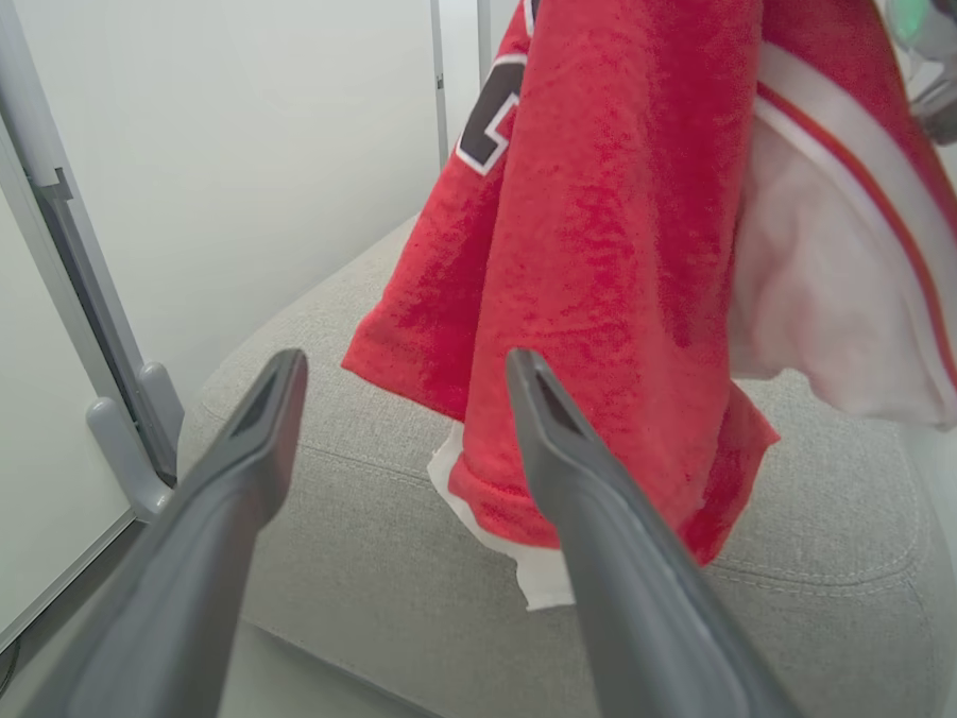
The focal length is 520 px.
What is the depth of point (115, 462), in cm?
64.7
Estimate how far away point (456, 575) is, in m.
0.319
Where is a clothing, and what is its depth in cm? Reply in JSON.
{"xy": [690, 227], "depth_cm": 14.5}
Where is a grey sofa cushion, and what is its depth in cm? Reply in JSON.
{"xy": [383, 591], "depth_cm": 35.3}
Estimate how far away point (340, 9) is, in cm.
96.1
